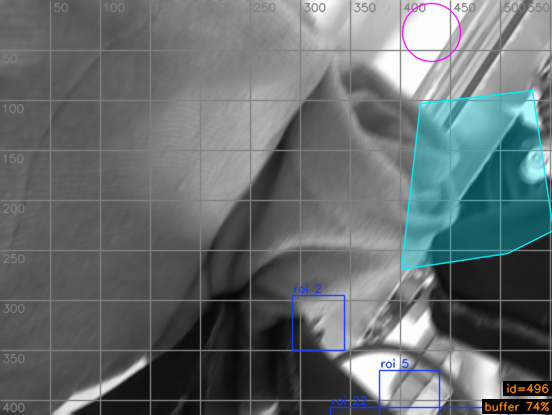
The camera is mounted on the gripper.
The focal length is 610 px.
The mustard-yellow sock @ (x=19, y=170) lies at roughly 7.0cm from the camera.
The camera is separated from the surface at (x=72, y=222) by 8.4cm.
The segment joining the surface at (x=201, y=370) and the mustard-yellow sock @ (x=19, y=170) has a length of 4.3cm.
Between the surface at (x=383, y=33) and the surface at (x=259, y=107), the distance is 7.6cm.
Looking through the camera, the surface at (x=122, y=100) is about 7.7cm away.
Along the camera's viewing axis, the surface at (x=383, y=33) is 16.6cm out.
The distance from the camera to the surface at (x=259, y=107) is 10.4cm.
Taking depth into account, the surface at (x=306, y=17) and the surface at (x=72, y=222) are 5.3cm apart.
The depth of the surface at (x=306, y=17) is 10.6cm.
